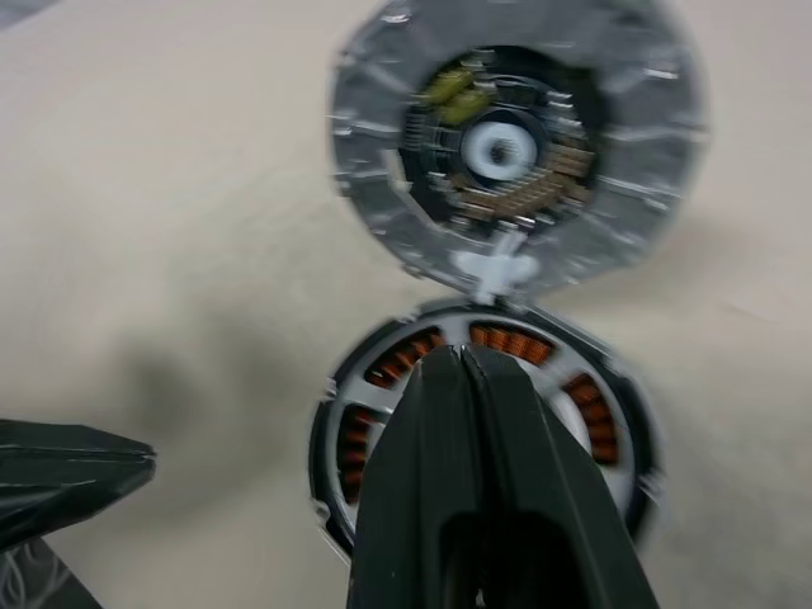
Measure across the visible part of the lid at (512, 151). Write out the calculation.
True size: about 8.9 cm
Edges: (335, 151), (694, 151)
Apparent size = 694 - 335 = 359 px
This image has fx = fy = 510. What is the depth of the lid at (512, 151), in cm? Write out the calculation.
Depth = focal length * true size / apparent size = 510 * 8.9 / 359 = 12.6 cm
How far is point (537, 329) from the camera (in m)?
0.145
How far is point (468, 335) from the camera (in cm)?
14.8
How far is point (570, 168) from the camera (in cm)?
12.8
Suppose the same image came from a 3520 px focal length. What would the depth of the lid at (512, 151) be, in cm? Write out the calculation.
Depth = focal length * true size / apparent size = 3520 * 8.9 / 359 = 87.3 cm
